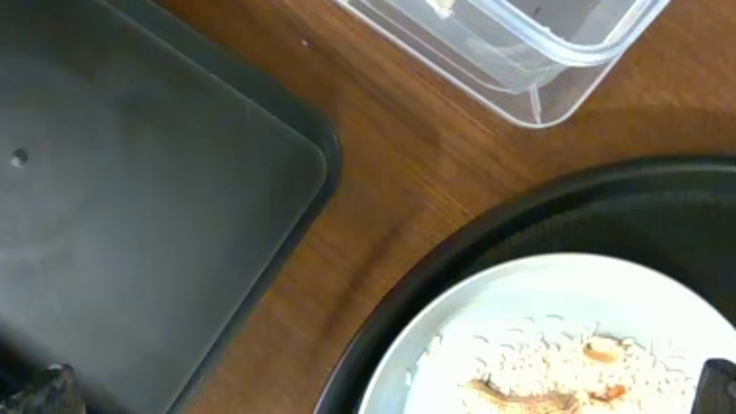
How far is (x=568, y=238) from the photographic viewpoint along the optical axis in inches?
11.34

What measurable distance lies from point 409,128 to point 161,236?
4.96 inches

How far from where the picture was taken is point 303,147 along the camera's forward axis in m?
0.296

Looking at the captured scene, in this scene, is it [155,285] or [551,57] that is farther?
[155,285]

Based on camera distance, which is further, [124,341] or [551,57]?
[124,341]

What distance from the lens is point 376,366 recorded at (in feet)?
0.922

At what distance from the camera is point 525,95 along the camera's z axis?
293 mm

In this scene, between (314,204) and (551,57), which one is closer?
(551,57)

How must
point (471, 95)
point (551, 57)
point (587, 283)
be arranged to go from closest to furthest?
point (551, 57)
point (587, 283)
point (471, 95)

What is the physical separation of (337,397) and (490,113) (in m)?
0.147

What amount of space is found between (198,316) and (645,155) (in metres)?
0.223

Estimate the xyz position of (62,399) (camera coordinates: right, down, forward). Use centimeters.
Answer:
(-4.3, 2.7, 9.3)

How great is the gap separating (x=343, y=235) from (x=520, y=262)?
81 mm

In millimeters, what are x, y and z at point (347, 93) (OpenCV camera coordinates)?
(-9, -54, 298)

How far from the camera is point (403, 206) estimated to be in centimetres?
29.5

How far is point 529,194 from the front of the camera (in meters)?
0.282

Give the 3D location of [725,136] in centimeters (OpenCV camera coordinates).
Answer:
(17.2, -3.4, 29.3)

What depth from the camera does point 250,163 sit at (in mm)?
297

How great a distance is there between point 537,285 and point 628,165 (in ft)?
0.225

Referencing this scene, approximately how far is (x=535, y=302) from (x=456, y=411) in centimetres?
5.9

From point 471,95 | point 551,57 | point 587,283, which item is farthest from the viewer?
point 471,95

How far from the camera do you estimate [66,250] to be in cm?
29.8

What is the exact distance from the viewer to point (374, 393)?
0.275 m
